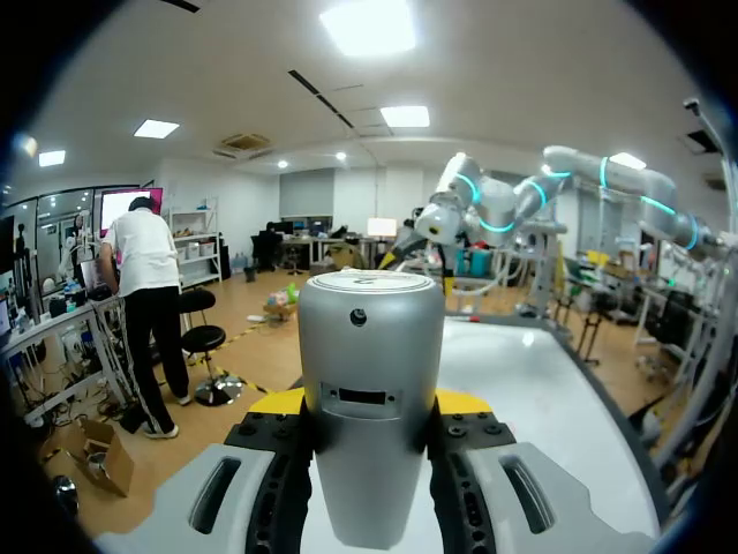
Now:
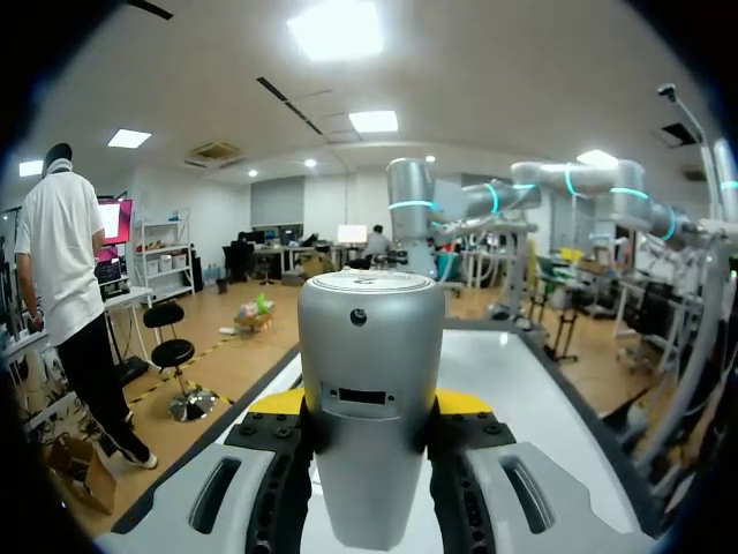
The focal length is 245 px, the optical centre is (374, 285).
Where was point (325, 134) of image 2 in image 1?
[357, 127]
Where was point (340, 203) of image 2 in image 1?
[370, 196]
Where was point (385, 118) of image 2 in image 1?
[417, 113]
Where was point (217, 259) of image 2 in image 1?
[245, 248]
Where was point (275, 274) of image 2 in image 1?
[303, 264]
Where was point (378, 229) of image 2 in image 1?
[409, 223]
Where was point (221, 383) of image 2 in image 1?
[250, 370]
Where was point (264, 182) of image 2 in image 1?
[294, 174]
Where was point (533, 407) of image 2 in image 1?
[565, 399]
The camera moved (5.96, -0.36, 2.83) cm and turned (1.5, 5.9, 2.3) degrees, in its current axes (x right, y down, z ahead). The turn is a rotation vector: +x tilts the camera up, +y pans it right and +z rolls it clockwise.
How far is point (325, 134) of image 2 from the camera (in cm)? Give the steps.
In image 1: (357, 127)
Lens distortion: too large to triangulate
Estimated depth ≈ 316.1 cm
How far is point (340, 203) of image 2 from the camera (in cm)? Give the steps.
In image 1: (370, 196)
Lens distortion: small
Corrected for the turn = (370, 196) rotated by (-1.5, -5.9, -2.3) degrees = (341, 203)
Shift in x = 341 - 340 = 1 px, too small to triangulate
Estimated depth ≈ 506.8 cm
